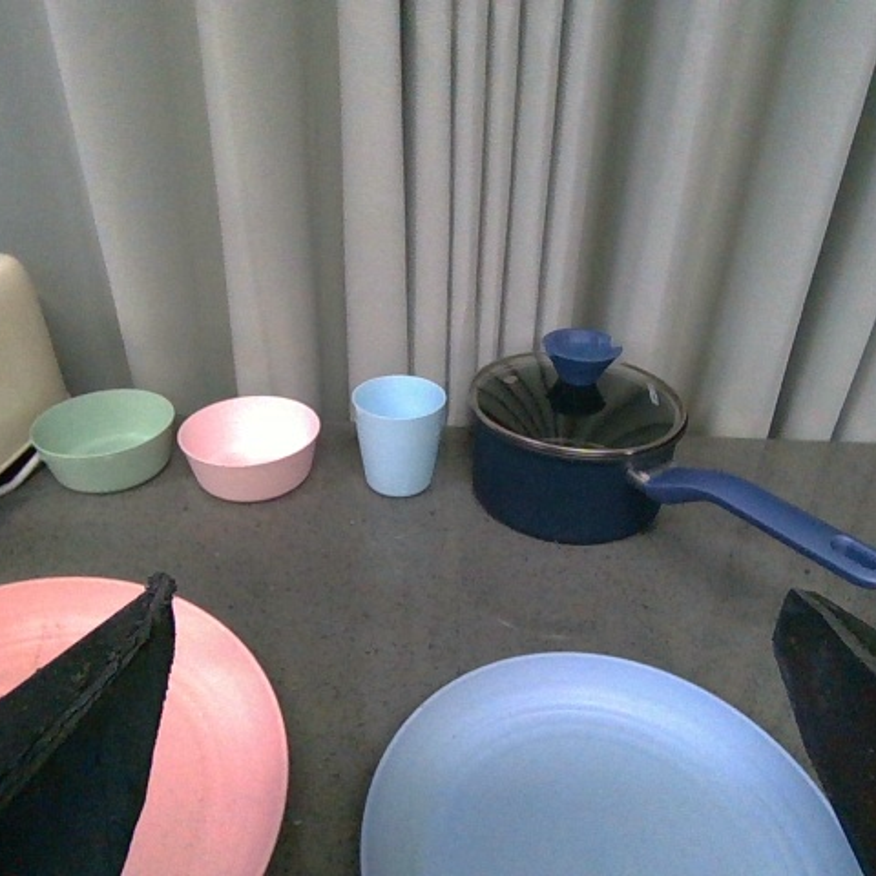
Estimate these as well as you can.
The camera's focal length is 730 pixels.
Of the two sideways gaps around the long handle at [813, 537], is the gap to the left border the larger one?
yes
If the image were rotated by two quarter turns, would the pink plate at [212, 813] sit on the left or right?
right
Suppose the photo fades out column by column, beginning on the left. Is the long handle at [813, 537] gone before the middle of the picture?
no
